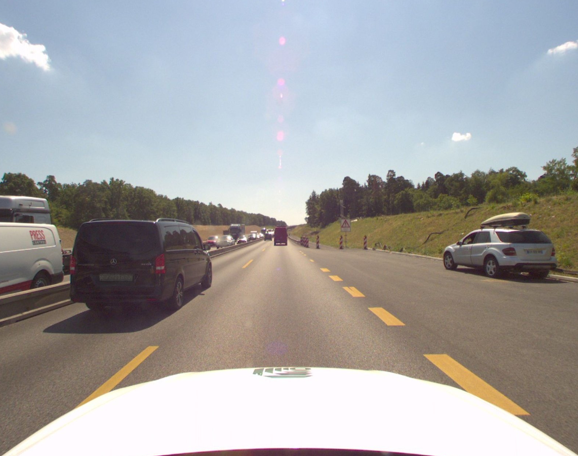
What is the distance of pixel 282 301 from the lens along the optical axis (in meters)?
8.30

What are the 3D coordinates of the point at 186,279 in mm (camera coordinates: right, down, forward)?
(-2400, 1187, 8203)

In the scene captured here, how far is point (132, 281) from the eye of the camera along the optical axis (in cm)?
563

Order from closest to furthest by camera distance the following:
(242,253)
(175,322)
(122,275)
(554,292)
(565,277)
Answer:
1. (122,275)
2. (175,322)
3. (554,292)
4. (565,277)
5. (242,253)

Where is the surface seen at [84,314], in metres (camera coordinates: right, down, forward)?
(-3.94, 1.65, 6.67)

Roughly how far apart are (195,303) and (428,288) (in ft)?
21.0

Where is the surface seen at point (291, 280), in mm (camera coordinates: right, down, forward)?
(48, 1741, 11994)

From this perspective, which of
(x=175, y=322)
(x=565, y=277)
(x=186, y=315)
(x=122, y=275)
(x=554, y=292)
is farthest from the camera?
(x=565, y=277)

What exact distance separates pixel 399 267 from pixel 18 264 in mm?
14269

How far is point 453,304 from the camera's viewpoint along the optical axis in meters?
7.75

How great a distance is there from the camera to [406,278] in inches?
489

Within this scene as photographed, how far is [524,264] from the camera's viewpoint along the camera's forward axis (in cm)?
1181

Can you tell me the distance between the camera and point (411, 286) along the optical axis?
10458mm

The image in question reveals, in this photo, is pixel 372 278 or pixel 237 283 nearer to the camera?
pixel 237 283

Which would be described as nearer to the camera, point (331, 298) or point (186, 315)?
point (186, 315)

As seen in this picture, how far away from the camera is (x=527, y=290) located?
32.1 ft

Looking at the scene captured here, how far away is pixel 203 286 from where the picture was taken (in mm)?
9622

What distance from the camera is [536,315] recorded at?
21.7 ft

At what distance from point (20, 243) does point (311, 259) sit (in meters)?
16.3

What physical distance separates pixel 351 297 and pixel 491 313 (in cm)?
293

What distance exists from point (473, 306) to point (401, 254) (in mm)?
19809

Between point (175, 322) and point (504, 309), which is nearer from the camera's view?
point (175, 322)

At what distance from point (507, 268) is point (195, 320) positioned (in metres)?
10.8
